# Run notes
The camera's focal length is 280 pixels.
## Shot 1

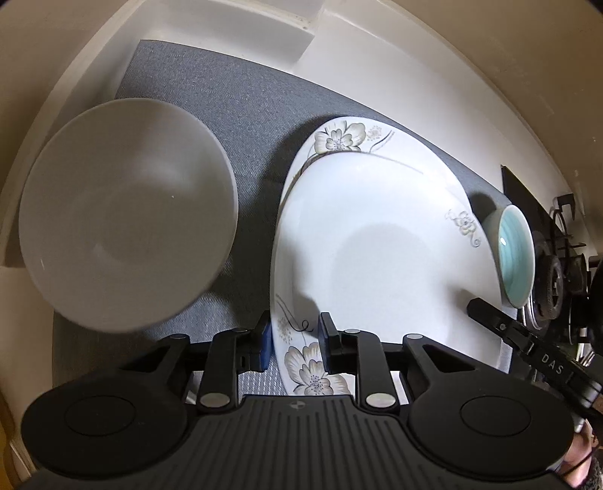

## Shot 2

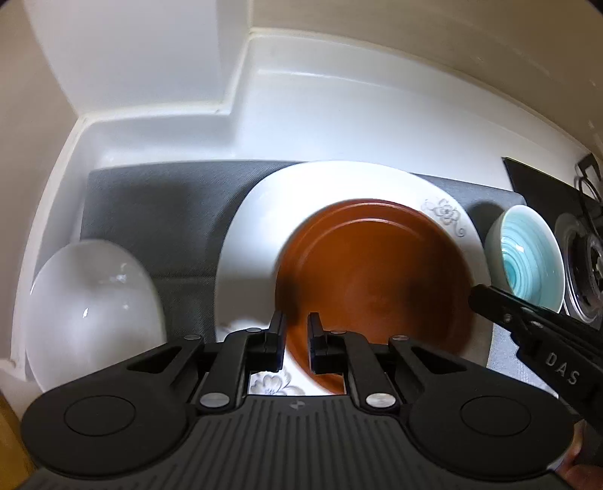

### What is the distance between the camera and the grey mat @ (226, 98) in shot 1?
About 18.5 cm

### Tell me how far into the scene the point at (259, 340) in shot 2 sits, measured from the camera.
About 10.4 cm

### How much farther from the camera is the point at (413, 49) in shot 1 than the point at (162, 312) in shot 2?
9.7 cm

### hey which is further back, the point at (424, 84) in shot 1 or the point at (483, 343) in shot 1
The point at (424, 84) in shot 1

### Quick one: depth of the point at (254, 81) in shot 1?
About 19.6 cm

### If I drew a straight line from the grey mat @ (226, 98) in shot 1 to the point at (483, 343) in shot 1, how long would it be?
About 29.7 cm

